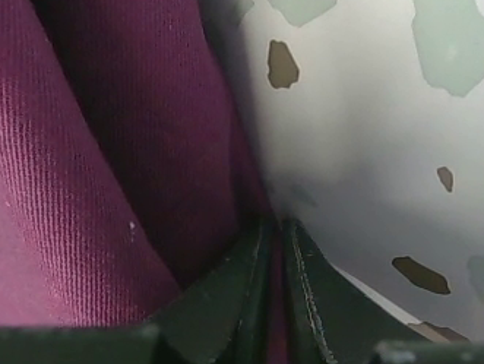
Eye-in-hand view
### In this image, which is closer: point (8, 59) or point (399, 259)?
Point (8, 59).

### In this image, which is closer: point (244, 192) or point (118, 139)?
Point (118, 139).

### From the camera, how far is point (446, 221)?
~10.3 cm.

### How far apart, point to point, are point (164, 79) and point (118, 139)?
~1.5 cm.

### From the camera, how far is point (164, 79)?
~11.1 cm.

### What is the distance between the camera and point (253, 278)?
~10.6 cm.

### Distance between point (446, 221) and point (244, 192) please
~5.0 cm.

